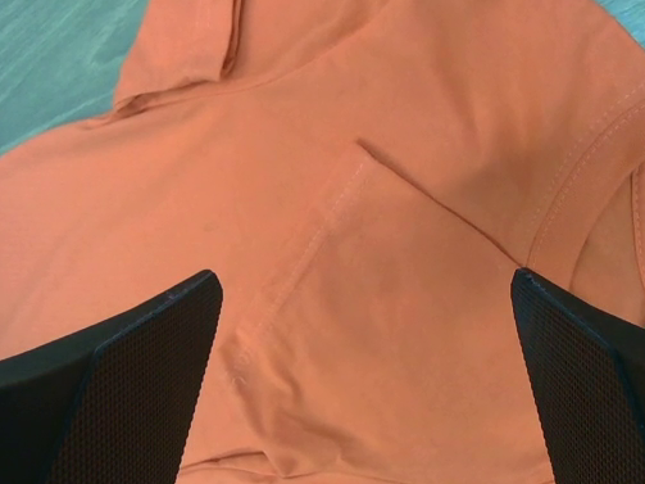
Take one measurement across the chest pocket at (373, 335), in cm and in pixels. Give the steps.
Physical size ~ 17.3 cm
Opposite edges: (343, 159), (399, 481)
Size in pixels = sqrt((399 - 343)**2 + (481 - 159)**2) = 327 px
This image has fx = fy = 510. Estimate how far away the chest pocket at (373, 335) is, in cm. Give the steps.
Distance = focal length * physical size / size in pixels = 510 * 17.3 / 327 = 27.0 cm
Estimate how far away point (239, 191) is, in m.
0.267
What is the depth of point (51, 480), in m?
0.074
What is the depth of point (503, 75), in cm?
21.5
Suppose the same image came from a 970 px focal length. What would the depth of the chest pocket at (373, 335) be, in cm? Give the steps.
Distance = focal length * physical size / size in pixels = 970 * 17.3 / 327 = 51.3 cm
